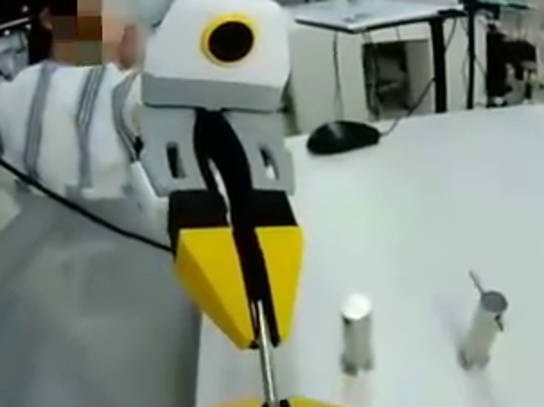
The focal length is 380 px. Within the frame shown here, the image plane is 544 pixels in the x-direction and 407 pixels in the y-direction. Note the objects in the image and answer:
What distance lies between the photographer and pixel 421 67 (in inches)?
79.37

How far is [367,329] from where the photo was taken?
0.23 metres

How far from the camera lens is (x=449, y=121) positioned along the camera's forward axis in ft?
1.90

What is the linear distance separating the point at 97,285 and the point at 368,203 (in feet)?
0.97

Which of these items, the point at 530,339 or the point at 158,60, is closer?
the point at 158,60

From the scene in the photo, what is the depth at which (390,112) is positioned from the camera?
7.782 feet

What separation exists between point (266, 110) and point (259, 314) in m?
0.12

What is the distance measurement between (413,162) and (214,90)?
0.37 metres

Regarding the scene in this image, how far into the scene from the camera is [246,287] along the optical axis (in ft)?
0.47

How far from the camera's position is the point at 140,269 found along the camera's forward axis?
12.42 inches

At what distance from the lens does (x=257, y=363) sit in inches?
10.74

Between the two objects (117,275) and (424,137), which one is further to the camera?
(424,137)

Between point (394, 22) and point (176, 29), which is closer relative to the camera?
point (176, 29)

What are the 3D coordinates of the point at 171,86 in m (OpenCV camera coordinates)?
(-0.050, -0.059, 0.180)

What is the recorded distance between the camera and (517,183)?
0.40 m

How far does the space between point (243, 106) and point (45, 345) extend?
0.652 feet

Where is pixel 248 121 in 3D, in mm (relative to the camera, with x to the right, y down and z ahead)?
(-12, -45, 202)
